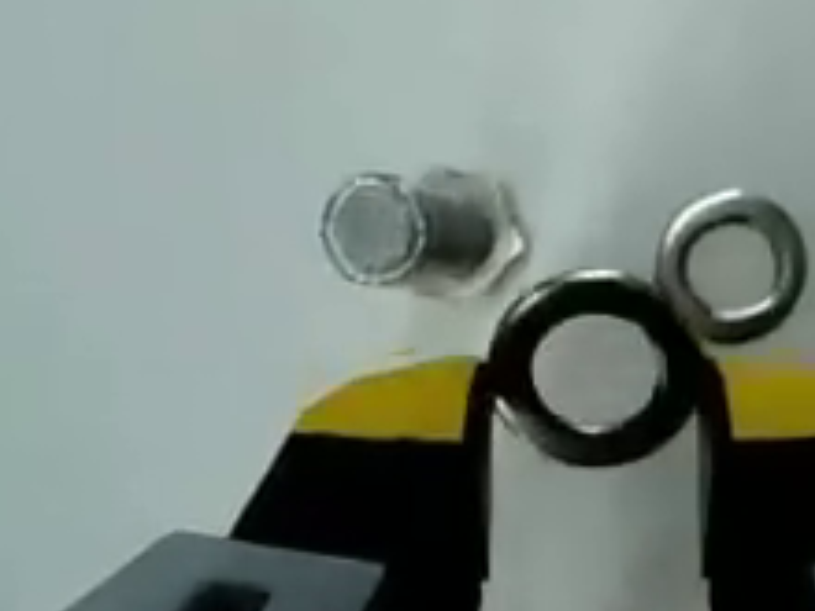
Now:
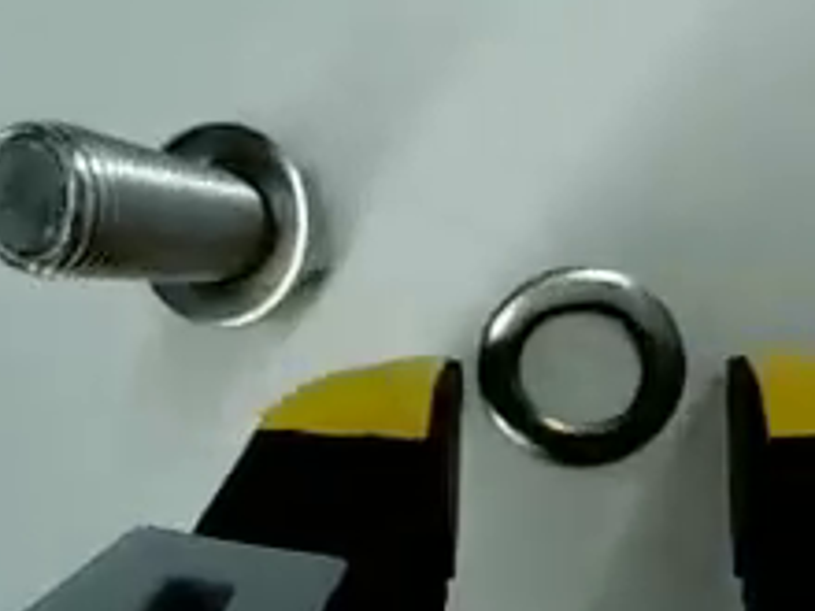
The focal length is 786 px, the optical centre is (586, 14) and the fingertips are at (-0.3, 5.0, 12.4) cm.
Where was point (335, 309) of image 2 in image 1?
[539, 277]
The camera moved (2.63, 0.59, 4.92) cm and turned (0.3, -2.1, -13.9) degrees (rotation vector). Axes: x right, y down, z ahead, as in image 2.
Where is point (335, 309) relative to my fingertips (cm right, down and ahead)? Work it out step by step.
Match in image 1: (539, 277)
Lens distortion: too large to triangulate
Depth: about 13.2 cm
Right of the camera: about -4.6 cm
Down from the camera: about 5.4 cm
From the fingertips = (right, down, depth) - fingertips = (-4.6, 5.4, 13.2) - (-0.3, 5.0, 12.4) = (-4.3, 0.4, 0.8) cm
Would closing now pinch that exact spot? maybe
